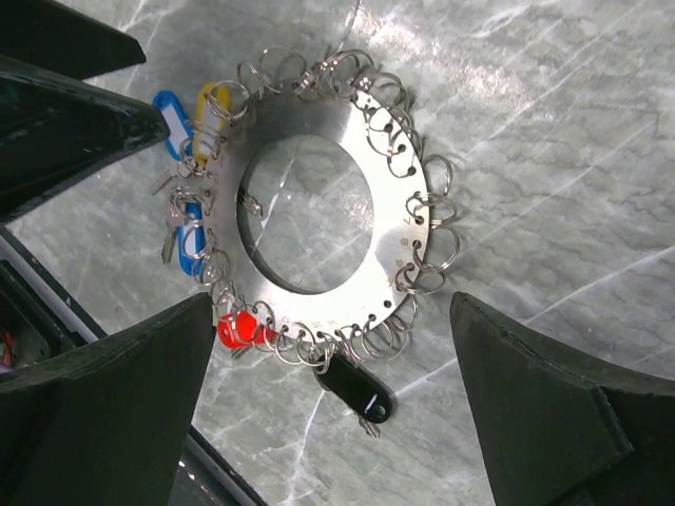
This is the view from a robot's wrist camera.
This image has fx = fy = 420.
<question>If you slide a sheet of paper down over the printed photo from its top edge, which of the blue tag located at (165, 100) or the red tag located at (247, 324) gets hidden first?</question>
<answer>The blue tag</answer>
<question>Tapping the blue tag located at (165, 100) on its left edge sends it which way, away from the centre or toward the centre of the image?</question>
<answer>Toward the centre</answer>
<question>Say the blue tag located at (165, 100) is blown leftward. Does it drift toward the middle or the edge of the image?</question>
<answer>The edge</answer>
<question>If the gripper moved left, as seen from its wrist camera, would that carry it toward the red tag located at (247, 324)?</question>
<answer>Yes</answer>
